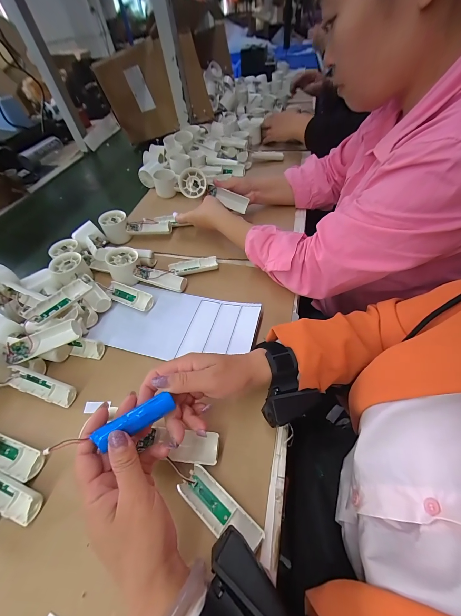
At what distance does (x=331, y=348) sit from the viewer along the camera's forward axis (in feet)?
1.025

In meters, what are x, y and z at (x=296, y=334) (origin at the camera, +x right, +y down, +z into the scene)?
(0.085, 0.034, 0.326)

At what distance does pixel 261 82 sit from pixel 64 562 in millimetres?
1715

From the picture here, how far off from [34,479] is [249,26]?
104.01 inches

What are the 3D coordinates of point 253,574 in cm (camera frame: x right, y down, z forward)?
(1.8, 21.7, 20.5)

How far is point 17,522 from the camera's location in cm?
27.4

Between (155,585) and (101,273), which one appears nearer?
(155,585)

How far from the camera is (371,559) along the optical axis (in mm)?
198

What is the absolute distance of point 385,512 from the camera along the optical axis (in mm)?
210

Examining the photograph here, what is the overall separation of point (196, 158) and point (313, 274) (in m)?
0.558

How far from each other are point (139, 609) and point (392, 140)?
1.690ft

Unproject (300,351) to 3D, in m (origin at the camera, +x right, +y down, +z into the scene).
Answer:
(0.086, 0.054, 0.310)

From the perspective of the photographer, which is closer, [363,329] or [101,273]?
[363,329]

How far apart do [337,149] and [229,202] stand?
9.97 inches

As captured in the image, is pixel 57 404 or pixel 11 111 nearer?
pixel 57 404

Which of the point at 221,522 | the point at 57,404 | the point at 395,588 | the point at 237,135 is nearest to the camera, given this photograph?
the point at 395,588

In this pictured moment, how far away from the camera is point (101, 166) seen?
104.4 centimetres

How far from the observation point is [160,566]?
0.187 meters

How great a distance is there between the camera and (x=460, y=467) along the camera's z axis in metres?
0.187

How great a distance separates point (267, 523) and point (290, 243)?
35.8cm

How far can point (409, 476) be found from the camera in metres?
0.212

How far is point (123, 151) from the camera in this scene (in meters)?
1.008

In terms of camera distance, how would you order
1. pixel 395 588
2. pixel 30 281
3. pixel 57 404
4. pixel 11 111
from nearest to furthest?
pixel 395 588 < pixel 57 404 < pixel 30 281 < pixel 11 111
